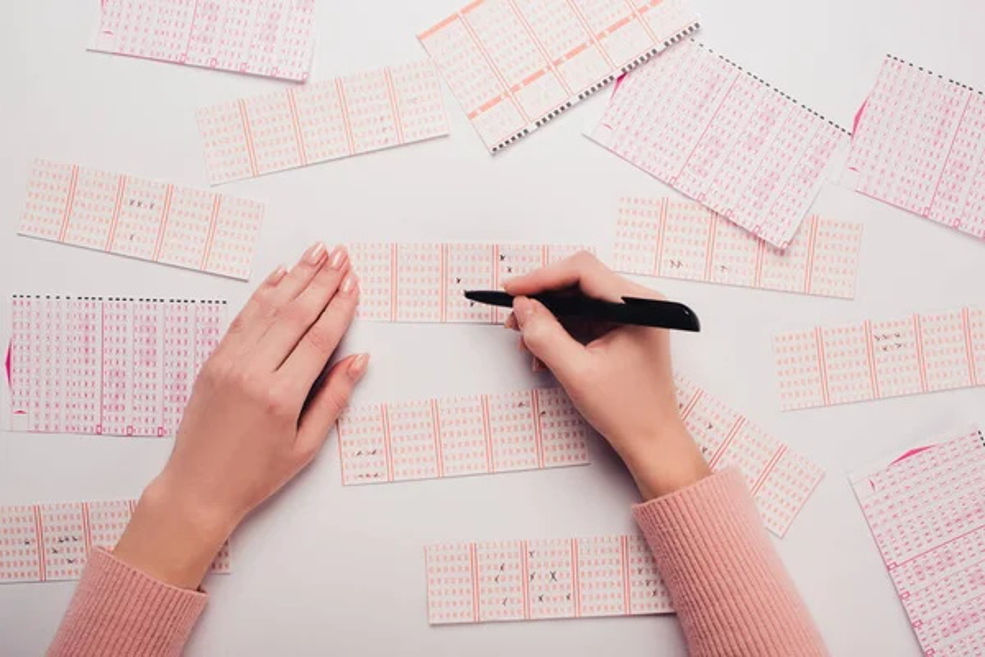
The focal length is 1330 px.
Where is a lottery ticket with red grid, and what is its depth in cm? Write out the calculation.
Position in the image: (724, 138)
Opposite edges: (616, 86), (820, 188)
Size in the image = sqrt((820 - 616)^2 + (188 - 86)^2) = 228 px
Actual size ≈ 13.2 cm
Distance from the camera = focal length * actual size / size in the image = 1330 * 13.2 / 228 = 77.0 cm
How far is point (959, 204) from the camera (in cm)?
77.9
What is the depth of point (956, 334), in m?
0.781
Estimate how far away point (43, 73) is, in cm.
77.3
